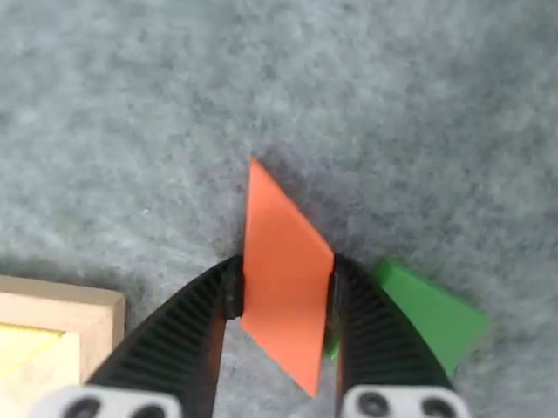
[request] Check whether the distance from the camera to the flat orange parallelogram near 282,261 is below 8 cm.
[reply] No
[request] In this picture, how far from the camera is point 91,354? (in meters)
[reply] 0.119 m
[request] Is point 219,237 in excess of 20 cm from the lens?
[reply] No
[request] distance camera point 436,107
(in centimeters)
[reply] 10.6 cm
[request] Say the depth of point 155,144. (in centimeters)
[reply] 10.7 cm
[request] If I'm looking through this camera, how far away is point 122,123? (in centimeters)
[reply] 10.6 cm
